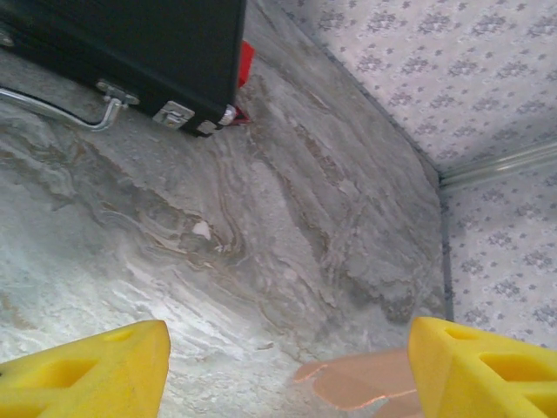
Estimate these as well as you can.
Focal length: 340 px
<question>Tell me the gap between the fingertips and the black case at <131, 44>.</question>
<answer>284 millimetres</answer>
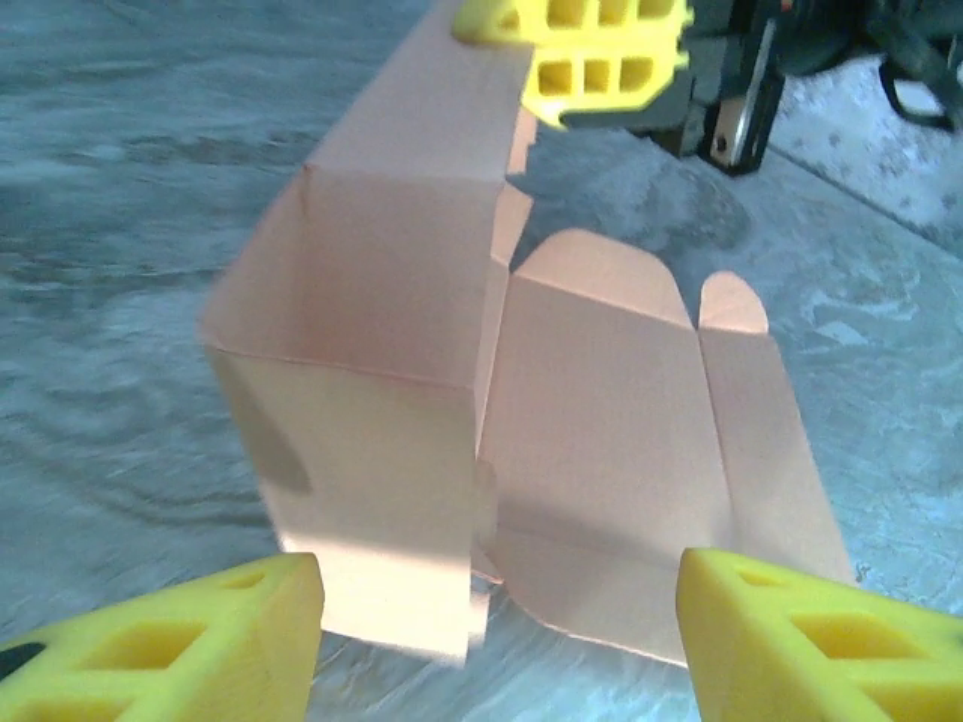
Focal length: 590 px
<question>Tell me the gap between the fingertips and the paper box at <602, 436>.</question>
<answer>148 millimetres</answer>
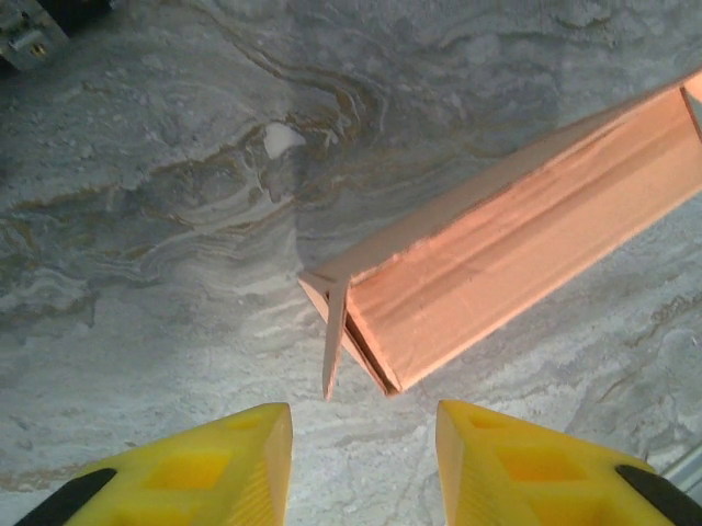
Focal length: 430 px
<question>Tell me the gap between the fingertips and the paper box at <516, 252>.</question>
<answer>81 millimetres</answer>
